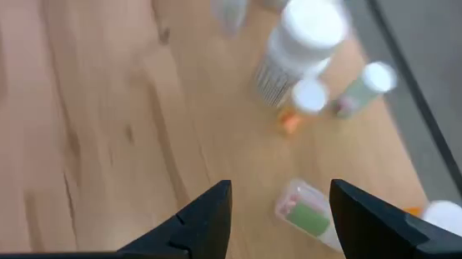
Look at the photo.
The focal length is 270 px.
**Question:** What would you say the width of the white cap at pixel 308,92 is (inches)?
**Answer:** Just about 1.0in.

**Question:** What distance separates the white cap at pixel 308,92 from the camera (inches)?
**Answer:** Looks like 7.8in.

